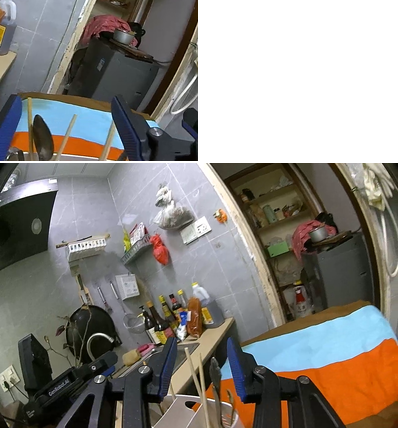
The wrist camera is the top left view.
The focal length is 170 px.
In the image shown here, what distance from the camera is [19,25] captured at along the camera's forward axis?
67.1 cm

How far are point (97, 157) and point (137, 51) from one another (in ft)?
3.988

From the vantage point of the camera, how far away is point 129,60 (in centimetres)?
130.8

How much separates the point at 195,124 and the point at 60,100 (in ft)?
1.430

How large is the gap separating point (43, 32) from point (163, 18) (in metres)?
1.338

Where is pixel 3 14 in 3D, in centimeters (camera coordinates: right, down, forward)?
(-35.4, -24.5, 54.7)

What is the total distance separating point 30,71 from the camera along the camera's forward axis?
0.776 metres

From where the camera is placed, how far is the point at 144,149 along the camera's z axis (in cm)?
8.1

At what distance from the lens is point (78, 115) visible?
0.503 meters

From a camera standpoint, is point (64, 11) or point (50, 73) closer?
point (64, 11)

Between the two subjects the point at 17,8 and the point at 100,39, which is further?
the point at 100,39

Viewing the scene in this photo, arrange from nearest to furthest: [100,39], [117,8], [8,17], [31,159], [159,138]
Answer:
[159,138] < [31,159] < [8,17] < [100,39] < [117,8]

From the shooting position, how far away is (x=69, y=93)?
184.5 centimetres

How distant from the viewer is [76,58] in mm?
1854

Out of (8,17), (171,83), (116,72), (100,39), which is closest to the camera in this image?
(8,17)

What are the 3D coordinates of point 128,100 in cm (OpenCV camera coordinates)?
(25.9, 17.3, 149.0)

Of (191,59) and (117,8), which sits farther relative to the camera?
(117,8)

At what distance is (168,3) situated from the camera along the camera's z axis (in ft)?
5.087

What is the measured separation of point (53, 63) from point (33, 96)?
31.3 cm

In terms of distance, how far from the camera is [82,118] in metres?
0.497

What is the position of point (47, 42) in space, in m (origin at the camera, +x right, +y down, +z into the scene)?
(-0.231, -0.166, 0.741)

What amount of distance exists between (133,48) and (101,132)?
3.881ft

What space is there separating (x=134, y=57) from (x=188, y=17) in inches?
23.43
